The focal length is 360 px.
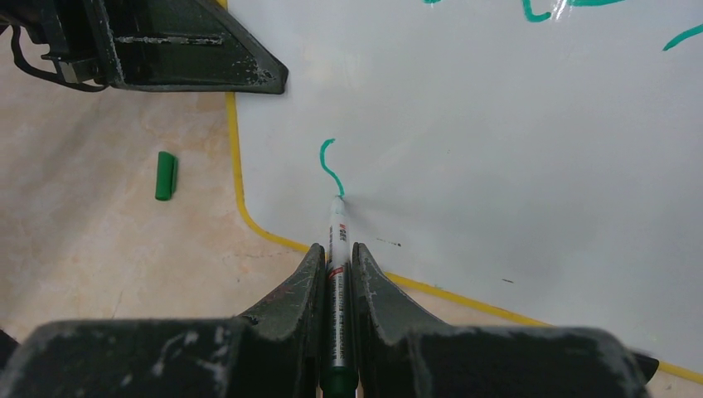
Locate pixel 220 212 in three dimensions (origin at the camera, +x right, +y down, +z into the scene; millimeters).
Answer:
(-105, 9, 286)

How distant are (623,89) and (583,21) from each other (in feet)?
0.107

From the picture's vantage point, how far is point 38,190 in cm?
31.5

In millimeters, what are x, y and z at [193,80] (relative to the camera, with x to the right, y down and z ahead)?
(-82, -63, 185)

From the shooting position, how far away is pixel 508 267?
0.208m

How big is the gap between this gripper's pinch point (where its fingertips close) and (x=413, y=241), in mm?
81

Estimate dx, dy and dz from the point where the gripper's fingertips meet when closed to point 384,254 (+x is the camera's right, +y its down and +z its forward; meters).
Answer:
(0.025, 0.014, 0.083)

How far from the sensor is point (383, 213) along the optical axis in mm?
215

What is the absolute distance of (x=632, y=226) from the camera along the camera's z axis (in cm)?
17.2

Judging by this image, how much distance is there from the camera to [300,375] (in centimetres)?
6.5

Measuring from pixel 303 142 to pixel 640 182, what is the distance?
0.167m

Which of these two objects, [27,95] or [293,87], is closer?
[293,87]

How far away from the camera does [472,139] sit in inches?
6.84

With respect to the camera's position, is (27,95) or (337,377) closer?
(337,377)

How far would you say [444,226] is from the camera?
0.206m

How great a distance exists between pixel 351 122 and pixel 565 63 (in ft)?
0.326

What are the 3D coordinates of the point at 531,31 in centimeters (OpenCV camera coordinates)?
(7.2, -6.8, 14.2)

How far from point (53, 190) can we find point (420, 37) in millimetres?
338

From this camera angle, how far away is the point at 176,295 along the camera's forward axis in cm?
26.8

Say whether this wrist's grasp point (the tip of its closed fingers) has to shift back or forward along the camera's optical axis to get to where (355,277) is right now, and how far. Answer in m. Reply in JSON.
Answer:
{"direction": "back", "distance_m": 0.035}

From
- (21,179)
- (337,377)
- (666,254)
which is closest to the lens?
(337,377)

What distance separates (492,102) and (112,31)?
17.9cm

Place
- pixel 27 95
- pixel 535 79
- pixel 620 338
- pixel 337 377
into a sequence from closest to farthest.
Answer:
pixel 337 377 < pixel 535 79 < pixel 620 338 < pixel 27 95

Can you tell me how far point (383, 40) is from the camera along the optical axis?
16.3cm

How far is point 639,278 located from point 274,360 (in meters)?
0.213

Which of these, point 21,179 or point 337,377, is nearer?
point 337,377

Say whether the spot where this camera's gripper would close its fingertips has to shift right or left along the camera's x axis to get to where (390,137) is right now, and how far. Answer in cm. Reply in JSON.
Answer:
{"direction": "right", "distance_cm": 2.4}
